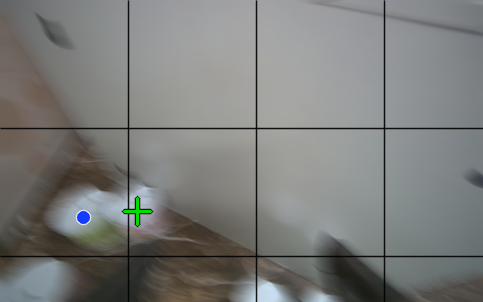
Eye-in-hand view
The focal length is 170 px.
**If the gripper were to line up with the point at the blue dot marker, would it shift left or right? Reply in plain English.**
From what I can see, left.

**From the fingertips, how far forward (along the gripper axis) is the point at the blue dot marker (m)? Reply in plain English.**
Roughly 0.139 meters ahead of the tips.

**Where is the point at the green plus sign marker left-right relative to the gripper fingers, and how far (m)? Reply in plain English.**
Maybe 0.170 meters left.

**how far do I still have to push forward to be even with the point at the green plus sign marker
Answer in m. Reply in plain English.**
Approx. 0.154 meters.

